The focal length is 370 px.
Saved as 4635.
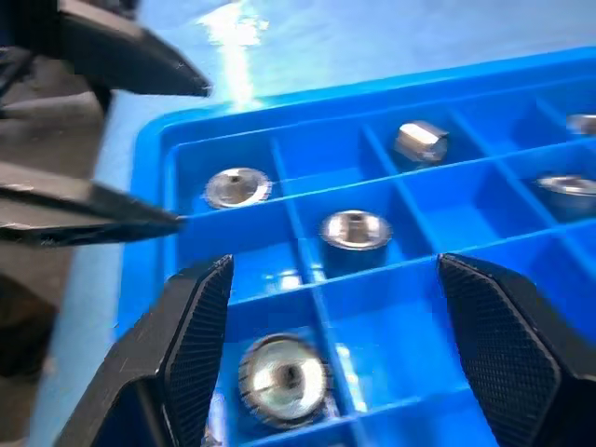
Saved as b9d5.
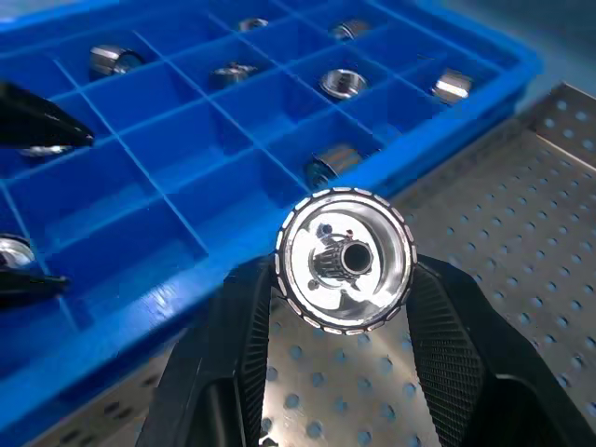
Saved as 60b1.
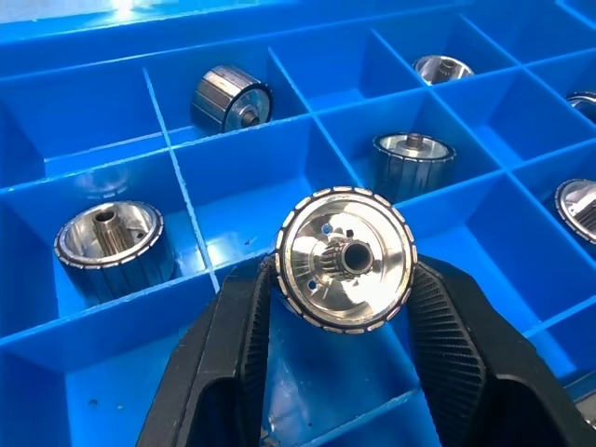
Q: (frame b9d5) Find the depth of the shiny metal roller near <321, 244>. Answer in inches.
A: 3.8
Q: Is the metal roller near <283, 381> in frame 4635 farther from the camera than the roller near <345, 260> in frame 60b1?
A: Yes.
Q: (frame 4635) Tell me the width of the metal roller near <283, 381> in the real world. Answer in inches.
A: 1.4
